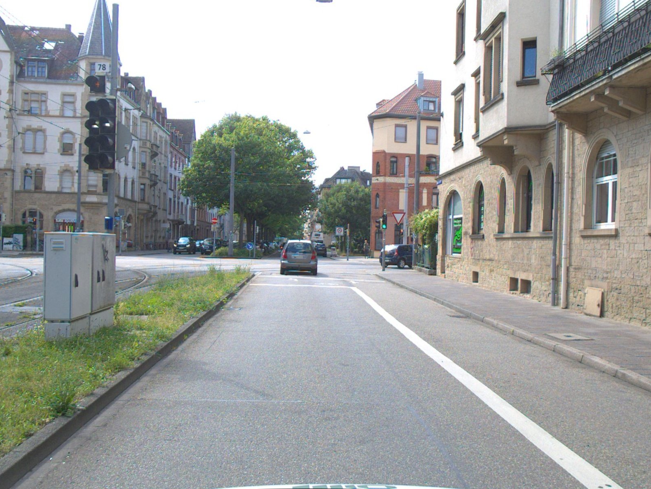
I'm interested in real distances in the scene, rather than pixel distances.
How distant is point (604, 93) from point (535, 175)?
18.0ft

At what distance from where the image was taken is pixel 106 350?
8.03 m

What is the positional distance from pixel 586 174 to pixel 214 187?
52012mm

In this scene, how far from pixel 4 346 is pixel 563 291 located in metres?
13.0

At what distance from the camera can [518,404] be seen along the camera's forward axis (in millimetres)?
6676

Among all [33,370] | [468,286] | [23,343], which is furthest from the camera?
[468,286]

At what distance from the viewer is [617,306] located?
45.6 feet

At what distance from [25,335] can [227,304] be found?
724cm

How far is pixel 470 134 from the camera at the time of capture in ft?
85.3

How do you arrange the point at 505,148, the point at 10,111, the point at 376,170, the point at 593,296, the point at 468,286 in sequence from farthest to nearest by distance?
the point at 376,170
the point at 10,111
the point at 468,286
the point at 505,148
the point at 593,296

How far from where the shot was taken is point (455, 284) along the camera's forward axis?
82.5ft

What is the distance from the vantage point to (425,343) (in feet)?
34.4

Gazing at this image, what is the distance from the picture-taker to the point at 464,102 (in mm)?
26932

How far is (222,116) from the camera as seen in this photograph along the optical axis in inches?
3128

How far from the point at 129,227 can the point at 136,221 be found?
288 cm

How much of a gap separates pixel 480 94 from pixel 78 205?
149 ft

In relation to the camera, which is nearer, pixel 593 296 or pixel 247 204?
pixel 593 296

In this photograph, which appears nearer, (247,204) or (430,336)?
(430,336)

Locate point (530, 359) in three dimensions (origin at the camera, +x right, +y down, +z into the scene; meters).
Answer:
(2.94, 1.56, 9.49)

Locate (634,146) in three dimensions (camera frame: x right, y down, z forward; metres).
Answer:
(6.22, -1.89, 13.36)

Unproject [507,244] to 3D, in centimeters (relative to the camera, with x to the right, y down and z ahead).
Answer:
(583, 1, 2118)

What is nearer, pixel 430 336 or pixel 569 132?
pixel 430 336

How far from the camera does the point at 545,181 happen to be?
59.7 feet
